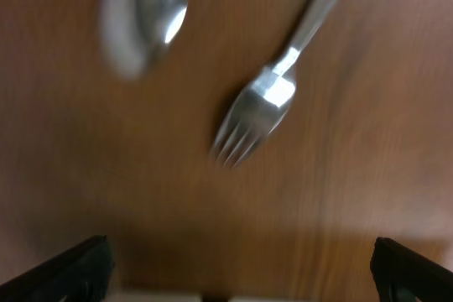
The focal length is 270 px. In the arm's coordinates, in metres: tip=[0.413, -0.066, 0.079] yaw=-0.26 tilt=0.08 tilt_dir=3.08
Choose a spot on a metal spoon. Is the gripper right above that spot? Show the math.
Metal spoon: pixel (139, 22)
Spot straight below the gripper: (251, 146)
Gap right in the picture: about -0.062 m
Gap up in the picture: about 0.070 m
Picture right, in the arm's axes = (cos(yaw), sin(yaw)) = (cos(-0.26), sin(-0.26)) = (0.966, -0.257)
Picture up, in the arm's axes = (-sin(yaw), cos(yaw)) = (0.257, 0.966)
Move = gap right * picture right + gap up * picture up = -0.062 * (0.966, -0.257) + 0.070 * (0.257, 0.966) = (-0.042, 0.084) m
Goal = tip + move = (0.413, -0.066) + (-0.042, 0.084) = (0.371, 0.018) m
Distance to move = sqrt((-0.042)^2 + 0.084^2) = 0.094 m
Lined up (within 0.02 m)? 0.094 >= 0.02, so no
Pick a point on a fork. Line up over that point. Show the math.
Fork: pixel (261, 106)
Spot straight below the gripper: (251, 146)
Gap right in the picture: about 0.005 m
Gap up in the picture: about 0.026 m
Picture right, in the arm's axes = (cos(yaw), sin(yaw)) = (cos(-0.26), sin(-0.26)) = (0.966, -0.257)
Picture up, in the arm's axes = (-sin(yaw), cos(yaw)) = (0.257, 0.966)
Move = gap right * picture right + gap up * picture up = 0.005 * (0.966, -0.257) + 0.026 * (0.257, 0.966) = (0.012, 0.024) m
Goal = tip + move = (0.413, -0.066) + (0.012, 0.024) = (0.425, -0.042) m
Distance to move = sqrt(0.012^2 + 0.024^2) = 0.027 m
Lined up to begin with (within 0.02 m)? 0.027 >= 0.02, so no
